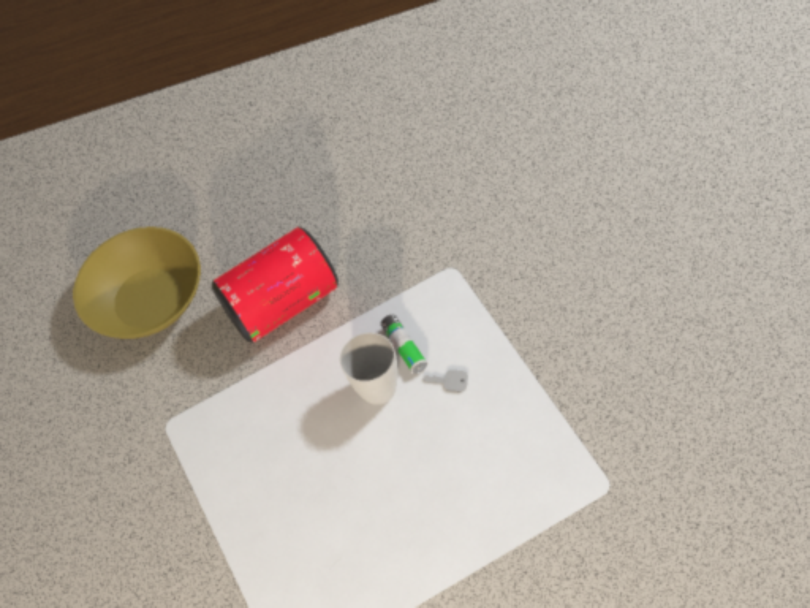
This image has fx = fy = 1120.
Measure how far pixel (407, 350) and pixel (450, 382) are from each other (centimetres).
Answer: 5.2
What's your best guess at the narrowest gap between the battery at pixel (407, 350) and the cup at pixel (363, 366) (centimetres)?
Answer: 1.5
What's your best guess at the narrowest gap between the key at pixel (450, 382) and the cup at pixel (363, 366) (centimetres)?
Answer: 2.6
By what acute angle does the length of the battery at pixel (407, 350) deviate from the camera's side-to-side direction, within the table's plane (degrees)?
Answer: 61
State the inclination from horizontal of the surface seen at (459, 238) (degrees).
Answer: 0
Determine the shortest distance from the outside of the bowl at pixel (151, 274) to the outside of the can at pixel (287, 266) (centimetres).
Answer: 1.8
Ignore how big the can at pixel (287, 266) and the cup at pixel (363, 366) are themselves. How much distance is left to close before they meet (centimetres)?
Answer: 8.3
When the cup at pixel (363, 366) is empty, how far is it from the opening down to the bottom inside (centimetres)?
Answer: 6.2
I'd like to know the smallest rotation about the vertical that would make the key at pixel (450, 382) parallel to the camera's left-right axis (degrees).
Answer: 10
